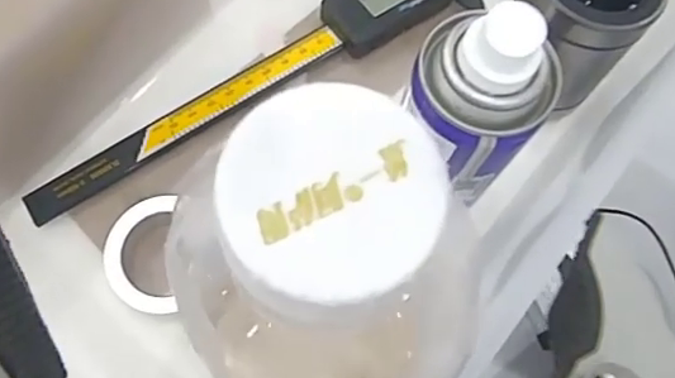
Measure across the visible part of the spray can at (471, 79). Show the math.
Actual size ≈ 4.3 cm
Edge pixels: (426, 39), (532, 133)
Apparent size = √((532 − 426)² + (133 − 39)²) = 142 px
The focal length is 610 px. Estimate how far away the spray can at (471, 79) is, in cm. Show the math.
Depth = focal length × actual size / apparent size = 610 × 4.3 / 142 = 18.5 cm
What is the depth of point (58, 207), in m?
0.259
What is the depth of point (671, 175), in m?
1.077
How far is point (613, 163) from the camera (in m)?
0.173
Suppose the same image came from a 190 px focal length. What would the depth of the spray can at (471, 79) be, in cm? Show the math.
Depth = focal length × actual size / apparent size = 190 × 4.3 / 142 = 5.8 cm
